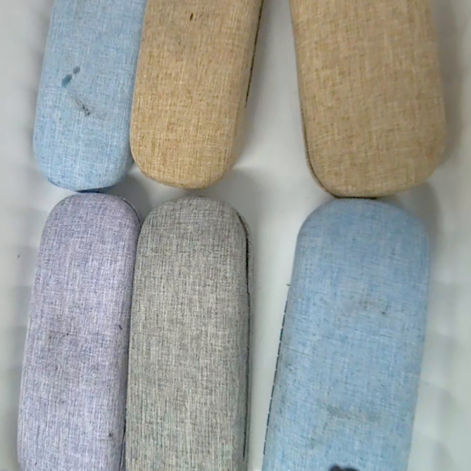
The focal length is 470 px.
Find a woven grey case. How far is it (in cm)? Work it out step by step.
Position in the image: (189, 307)
Edge pixels: (129, 369), (247, 372)
Size in pixels = sqrt((247 - 129)**2 + (372 - 369)**2) = 118 px
True size ~ 5.9 cm
Distance from the camera = focal length * true size / size in pixels = 470 * 5.9 / 118 = 23.5 cm
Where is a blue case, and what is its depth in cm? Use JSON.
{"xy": [81, 134], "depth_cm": 26.0}
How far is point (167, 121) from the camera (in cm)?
23.8
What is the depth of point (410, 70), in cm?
20.4
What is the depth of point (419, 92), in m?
0.204
